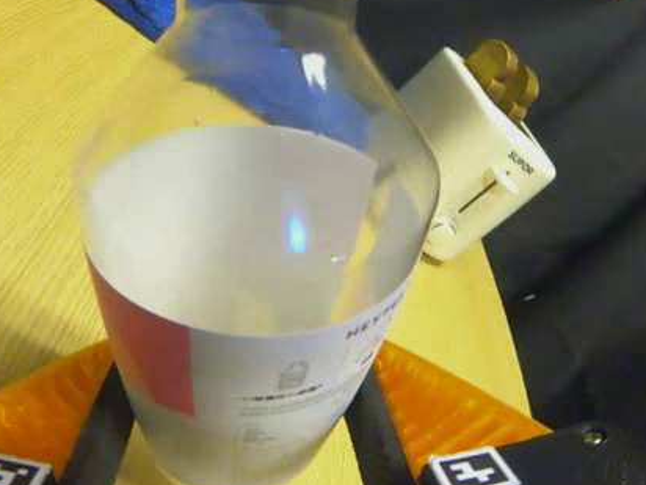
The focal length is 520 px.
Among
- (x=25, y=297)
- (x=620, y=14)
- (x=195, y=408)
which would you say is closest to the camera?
(x=195, y=408)

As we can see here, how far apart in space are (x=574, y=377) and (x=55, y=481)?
0.74 m

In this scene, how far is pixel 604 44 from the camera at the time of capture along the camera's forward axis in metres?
0.55

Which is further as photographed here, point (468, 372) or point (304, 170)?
point (468, 372)

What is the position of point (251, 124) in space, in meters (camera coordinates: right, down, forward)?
(-0.010, -0.019, 0.068)

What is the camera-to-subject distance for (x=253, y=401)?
0.09m

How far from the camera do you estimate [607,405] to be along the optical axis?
63.3cm

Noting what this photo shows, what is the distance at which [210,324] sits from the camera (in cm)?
7.7

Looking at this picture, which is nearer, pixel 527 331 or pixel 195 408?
pixel 195 408

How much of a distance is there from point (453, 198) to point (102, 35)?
338 millimetres

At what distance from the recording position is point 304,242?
0.07m

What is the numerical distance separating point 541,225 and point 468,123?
369mm

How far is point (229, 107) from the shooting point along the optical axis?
2.69 inches

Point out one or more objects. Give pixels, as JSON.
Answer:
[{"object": "clear plastic water bottle", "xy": [253, 209]}]

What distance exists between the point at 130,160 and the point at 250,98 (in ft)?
0.07

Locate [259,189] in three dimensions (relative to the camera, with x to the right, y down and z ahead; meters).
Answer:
(-0.009, -0.008, 0.069)

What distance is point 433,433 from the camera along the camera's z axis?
101 mm

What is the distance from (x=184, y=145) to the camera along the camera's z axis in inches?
2.69
